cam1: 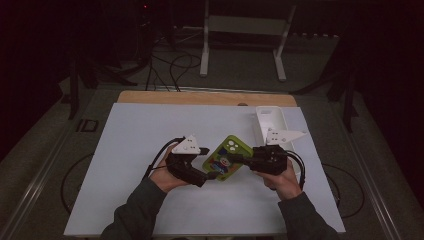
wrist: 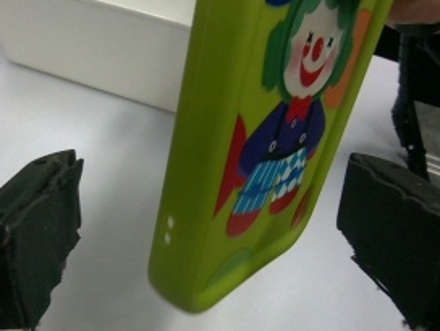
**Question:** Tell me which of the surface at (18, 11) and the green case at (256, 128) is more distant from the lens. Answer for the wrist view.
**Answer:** The surface at (18, 11).

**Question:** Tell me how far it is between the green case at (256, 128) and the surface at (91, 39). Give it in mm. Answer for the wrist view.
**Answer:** About 254 millimeters.

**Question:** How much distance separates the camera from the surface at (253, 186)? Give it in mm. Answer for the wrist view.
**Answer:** About 93 millimeters.

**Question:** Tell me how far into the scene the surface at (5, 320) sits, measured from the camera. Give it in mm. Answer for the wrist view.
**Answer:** About 64 millimeters.

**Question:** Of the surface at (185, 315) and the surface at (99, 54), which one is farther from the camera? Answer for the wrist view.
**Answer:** The surface at (99, 54).

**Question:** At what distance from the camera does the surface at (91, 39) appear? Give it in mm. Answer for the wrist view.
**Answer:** About 285 millimeters.

